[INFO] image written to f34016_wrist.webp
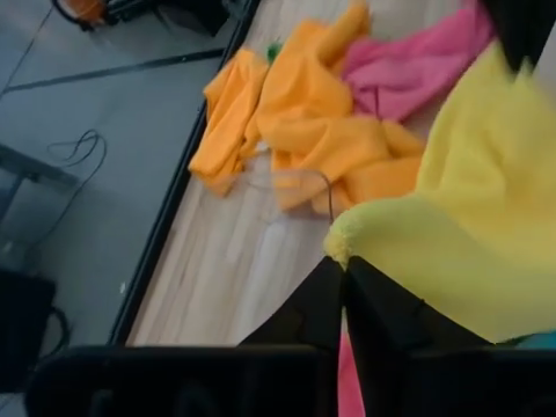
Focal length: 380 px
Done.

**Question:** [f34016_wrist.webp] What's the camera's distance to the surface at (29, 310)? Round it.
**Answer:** Depth: 214 cm.

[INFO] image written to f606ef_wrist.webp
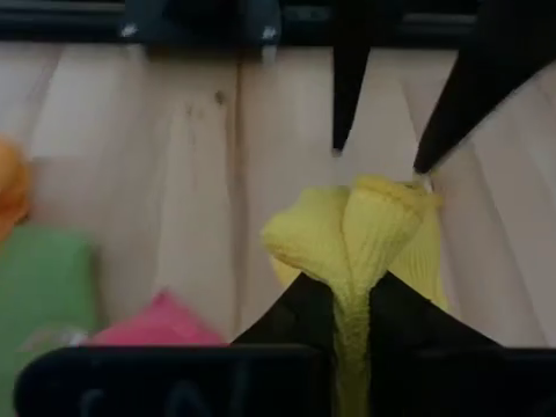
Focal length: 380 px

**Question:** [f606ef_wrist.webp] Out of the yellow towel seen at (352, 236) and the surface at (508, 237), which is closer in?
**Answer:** That would be the yellow towel seen at (352, 236).

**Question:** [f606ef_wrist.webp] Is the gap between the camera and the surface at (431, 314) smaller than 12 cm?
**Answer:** Yes.

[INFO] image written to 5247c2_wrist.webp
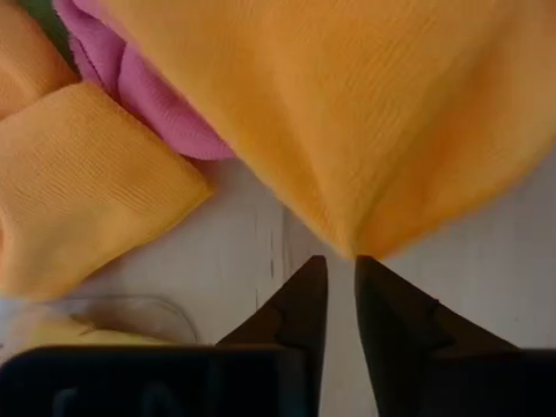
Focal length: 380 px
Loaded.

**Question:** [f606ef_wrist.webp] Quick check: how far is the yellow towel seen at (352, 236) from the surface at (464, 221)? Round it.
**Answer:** About 19 cm, straight-line.

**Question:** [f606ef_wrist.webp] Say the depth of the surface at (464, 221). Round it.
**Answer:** Its depth is about 25 cm.

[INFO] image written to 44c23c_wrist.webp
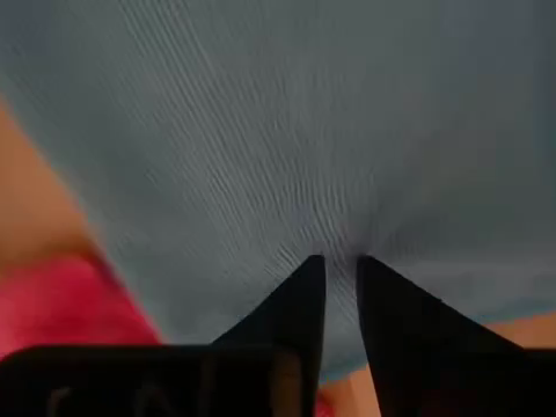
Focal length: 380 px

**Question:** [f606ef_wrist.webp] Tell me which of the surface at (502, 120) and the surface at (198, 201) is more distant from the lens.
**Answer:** The surface at (502, 120) is more distant.

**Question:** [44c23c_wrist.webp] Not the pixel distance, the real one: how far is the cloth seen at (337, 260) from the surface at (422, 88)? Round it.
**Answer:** Around 6 cm.

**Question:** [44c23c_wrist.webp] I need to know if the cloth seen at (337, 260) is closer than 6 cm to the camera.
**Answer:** No.

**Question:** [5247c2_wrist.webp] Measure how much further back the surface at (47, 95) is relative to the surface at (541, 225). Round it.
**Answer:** Depth difference is 3 cm.

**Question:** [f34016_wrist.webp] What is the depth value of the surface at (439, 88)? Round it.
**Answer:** About 42 cm.

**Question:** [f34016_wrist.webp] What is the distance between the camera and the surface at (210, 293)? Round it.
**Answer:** That's 52 cm.

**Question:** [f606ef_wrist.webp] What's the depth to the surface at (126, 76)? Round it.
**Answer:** Roughly 31 cm from the viewpoint.

